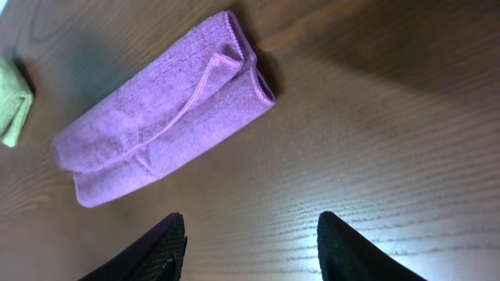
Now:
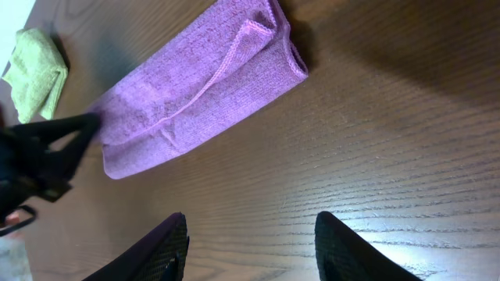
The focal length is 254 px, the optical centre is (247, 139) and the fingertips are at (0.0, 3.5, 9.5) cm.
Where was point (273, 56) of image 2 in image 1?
[242, 86]
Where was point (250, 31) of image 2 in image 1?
[219, 63]
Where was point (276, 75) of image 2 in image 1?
[246, 104]
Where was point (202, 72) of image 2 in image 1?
[175, 99]
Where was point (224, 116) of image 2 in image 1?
[199, 142]
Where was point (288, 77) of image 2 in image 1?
[257, 106]
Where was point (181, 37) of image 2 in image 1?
[153, 67]
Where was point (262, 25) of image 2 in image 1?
[230, 58]
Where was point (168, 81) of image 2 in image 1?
[141, 108]
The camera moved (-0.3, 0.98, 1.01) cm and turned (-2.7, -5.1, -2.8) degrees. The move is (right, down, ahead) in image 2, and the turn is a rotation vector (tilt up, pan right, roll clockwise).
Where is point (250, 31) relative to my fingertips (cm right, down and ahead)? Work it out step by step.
Same point in image 1: (219, 63)
Lens distortion: small
Corrected for the turn = (219, 63) rotated by (2.7, 5.1, 2.8) degrees = (246, 49)
Parallax in y = 49 − 31 = 18 px
Pixels from centre = 49 − 139 = -90 px
Depth = (focal length × move down − pixels from centre × move ahead) ÷ parallax = (254 × 0.98 − (-90) × 1.01) ÷ 18 = (248.92 − (-90.9)) ÷ 18 = 339.82 ÷ 18 = 18.9 cm
Right of the camera = (x − centre x) × depth ÷ focal length = (250 − 247) × 18.9 ÷ 254 = 0.2 cm
Down from the camera = (y − centre y) × depth ÷ focal length = (31 − 139) × 18.9 ÷ 254 = -8.0 cm
Offset = (right, down, depth) − fingertips = (0.2, -8.0, 18.9) − (0.0, 3.5, 9.5) = (0.2, -11.5, 9.4) cm
Between the fingers? no
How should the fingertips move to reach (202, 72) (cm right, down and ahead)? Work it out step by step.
Same point in image 1: (175, 99)
Lens distortion: small
Corrected for the turn = (175, 99) rotated by (2.7, 5.1, 2.8) degrees = (201, 85)
Parallax in y = 85 − 72 = 13 px
Pixels from centre = 85 − 139 = -54 px
Depth = (focal length × move down − pixels from centre × move ahead) ÷ parallax = (254 × 0.98 − (-54) × 1.01) ÷ 13 = (248.92 − (-54.54)) ÷ 13 = 303.46 ÷ 13 = 23.3 cm
Right of the camera = (x − centre x) × depth ÷ focal length = (202 − 247) × 23.3 ÷ 254 = -4.1 cm
Down from the camera = (y − centre y) × depth ÷ focal length = (72 − 139) × 23.3 ÷ 254 = -6.1 cm
Offset = (right, down, depth) − fingertips = (-4.1, -6.1, 23.3) − (0.0, 3.5, 9.5) = (-4.1, -9.6, 13.8) cm
Between the fingers? no
